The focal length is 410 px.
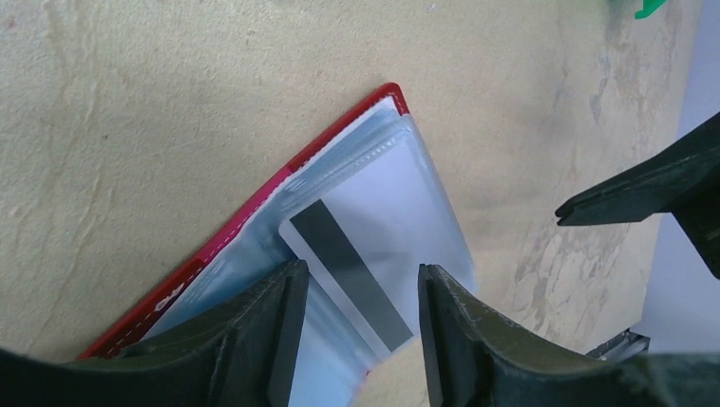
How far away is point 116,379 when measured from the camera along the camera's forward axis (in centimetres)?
4.4

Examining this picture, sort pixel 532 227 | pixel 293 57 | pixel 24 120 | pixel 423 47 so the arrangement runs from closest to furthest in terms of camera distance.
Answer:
pixel 24 120, pixel 293 57, pixel 423 47, pixel 532 227

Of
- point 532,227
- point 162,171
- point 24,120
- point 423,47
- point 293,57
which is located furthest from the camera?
point 532,227

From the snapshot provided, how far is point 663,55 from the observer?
0.465 metres

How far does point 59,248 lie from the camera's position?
0.108 meters

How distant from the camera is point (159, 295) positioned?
125 mm

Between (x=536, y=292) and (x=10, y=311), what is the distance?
31.2 centimetres

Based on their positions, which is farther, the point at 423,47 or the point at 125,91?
the point at 423,47

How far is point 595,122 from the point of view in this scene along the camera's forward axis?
13.70 inches

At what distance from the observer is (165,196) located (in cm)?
12.3

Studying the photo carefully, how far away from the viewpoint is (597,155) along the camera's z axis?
36.2 centimetres

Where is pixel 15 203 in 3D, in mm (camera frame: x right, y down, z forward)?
(-82, 0, 101)

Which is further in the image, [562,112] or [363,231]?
[562,112]

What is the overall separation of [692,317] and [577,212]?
619 mm

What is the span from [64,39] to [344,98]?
88 mm

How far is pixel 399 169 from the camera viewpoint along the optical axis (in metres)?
0.161

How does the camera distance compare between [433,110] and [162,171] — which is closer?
[162,171]

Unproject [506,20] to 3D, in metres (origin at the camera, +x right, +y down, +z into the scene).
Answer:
(0.085, -0.106, 0.229)

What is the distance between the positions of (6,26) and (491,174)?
8.57 inches

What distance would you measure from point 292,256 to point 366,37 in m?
0.091

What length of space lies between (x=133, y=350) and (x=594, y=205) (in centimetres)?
16.3

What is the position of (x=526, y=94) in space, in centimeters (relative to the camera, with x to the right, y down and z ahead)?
(10.8, -7.1, 25.8)

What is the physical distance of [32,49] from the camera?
0.099m
